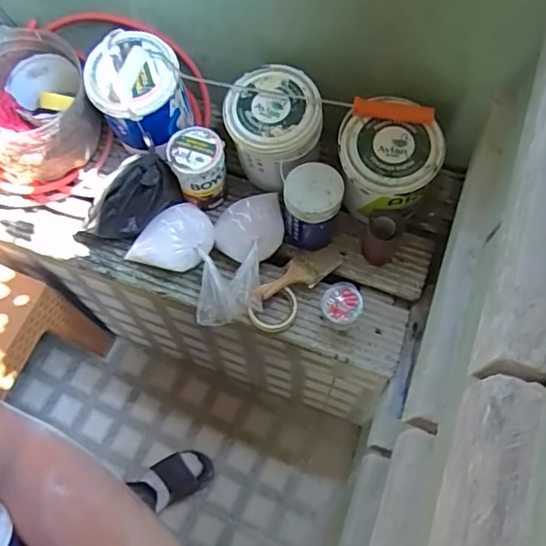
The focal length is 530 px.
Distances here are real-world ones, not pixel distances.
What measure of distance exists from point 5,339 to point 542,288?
1.024m

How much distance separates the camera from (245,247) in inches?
40.73

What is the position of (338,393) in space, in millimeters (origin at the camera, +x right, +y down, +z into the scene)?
(157, 292, 1283)

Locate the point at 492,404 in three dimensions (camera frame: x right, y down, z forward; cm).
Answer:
(17.8, 10.7, 43.1)

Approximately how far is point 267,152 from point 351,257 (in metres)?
0.279

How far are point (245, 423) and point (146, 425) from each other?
276mm

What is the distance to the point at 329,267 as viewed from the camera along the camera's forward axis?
1.064 metres

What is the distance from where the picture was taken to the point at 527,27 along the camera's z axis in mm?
801

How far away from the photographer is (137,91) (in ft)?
3.340

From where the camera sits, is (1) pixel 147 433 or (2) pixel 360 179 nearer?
(2) pixel 360 179

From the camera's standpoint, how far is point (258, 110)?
99.4 centimetres

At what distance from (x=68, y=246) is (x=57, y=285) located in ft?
0.670

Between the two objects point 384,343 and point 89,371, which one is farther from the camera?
point 89,371

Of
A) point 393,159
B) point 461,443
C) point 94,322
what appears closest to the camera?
point 461,443

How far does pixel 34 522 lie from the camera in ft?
1.236

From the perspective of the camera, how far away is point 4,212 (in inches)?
43.63

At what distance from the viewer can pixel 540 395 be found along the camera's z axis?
431mm

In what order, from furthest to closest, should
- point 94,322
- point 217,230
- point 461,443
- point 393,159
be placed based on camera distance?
1. point 94,322
2. point 217,230
3. point 393,159
4. point 461,443

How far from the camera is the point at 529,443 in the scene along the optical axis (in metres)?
0.418

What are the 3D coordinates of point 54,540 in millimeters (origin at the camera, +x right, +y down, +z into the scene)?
(-153, 187, 373)

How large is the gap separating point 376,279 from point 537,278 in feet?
2.004

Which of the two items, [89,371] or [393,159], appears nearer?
[393,159]

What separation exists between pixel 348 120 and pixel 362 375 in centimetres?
49.5
